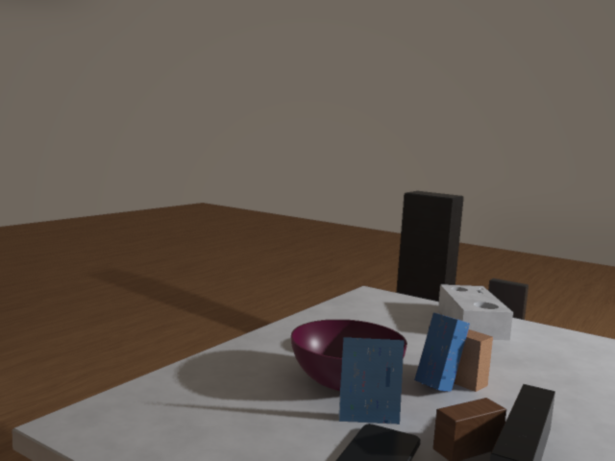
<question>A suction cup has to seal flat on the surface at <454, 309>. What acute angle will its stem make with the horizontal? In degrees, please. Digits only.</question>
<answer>1</answer>
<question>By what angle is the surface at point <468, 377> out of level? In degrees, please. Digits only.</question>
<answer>90</answer>
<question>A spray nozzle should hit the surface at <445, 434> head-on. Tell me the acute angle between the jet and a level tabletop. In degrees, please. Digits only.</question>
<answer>0</answer>
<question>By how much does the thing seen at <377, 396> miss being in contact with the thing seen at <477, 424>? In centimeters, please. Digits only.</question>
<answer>6.7</answer>
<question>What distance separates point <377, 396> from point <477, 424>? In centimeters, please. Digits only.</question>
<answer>13.6</answer>
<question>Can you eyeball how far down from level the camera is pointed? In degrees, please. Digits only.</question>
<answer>10</answer>
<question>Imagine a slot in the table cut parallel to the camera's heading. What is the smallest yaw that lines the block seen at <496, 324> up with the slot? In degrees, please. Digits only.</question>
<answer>2</answer>
